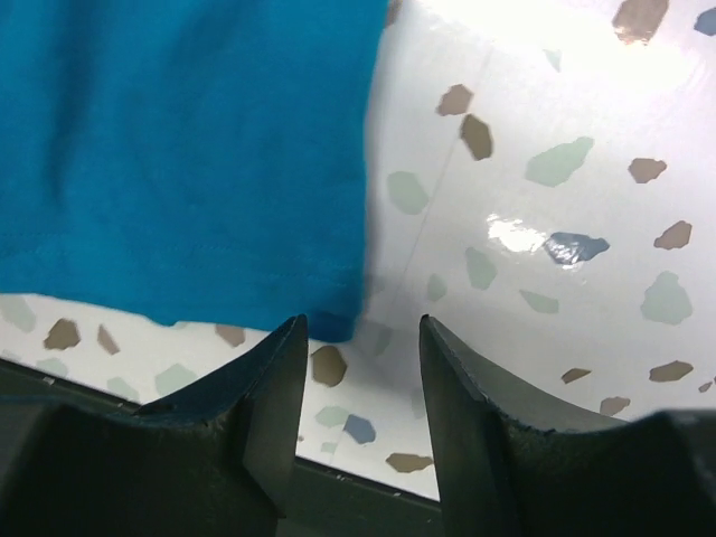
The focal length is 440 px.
i need the depth for the surface at (430, 388)
Roughly is fine. Say it as you would aloud. Answer: thirteen centimetres
Report the depth value at the surface at (587, 115). Roughly is fine. Say it as you would aloud. Answer: thirteen centimetres
Seen from the camera, which is farther off, the surface at (470, 266) or the surface at (219, 500)? Answer: the surface at (470, 266)
What's the distance to the surface at (34, 319) from the camera position? Roughly is fine. Say it as you would aloud. Answer: eighteen centimetres
How much is the distance from the surface at (128, 465) to the surface at (34, 319)? Roughly is fine. Say it as you would aloud. Answer: seventeen centimetres
Estimate, in the real 3D scene, the distance from the surface at (587, 115) to the surface at (347, 131). Roughly is fine. Say it as you would aloud. Answer: seven centimetres
Of the two, the surface at (347, 131) and the surface at (128, 465), which one is farther back? Answer: the surface at (347, 131)
